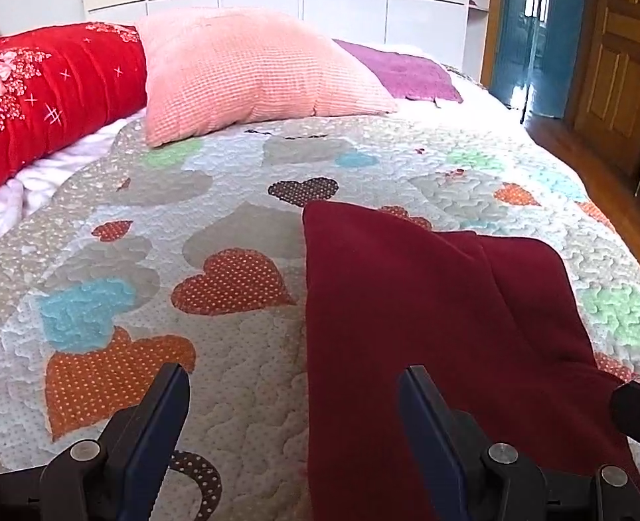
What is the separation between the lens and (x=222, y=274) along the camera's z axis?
1.128 feet

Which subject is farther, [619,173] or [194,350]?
[619,173]

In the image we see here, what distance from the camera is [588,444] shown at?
0.144m

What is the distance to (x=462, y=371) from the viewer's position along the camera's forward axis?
198mm

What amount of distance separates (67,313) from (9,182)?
379mm

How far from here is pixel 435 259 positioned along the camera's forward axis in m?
0.259

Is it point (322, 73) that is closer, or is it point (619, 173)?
point (322, 73)

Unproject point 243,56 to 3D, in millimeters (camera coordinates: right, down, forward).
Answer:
(-112, -312, 562)

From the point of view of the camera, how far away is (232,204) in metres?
0.441

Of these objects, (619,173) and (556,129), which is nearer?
(619,173)

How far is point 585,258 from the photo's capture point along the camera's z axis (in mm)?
379

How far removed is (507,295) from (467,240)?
0.183ft

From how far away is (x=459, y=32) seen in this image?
1.875 m

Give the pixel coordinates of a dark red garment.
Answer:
(435, 359)

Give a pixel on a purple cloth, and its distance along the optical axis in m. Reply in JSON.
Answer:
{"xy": [401, 68], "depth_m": 0.894}

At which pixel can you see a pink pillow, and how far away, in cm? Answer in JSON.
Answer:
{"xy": [251, 74], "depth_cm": 56.4}

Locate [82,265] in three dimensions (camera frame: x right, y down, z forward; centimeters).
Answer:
(-22.7, 0.3, 34.6)

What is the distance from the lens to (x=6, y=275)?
317 mm

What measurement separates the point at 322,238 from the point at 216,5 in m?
2.131

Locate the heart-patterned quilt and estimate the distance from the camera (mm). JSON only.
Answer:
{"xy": [138, 266], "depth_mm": 348}
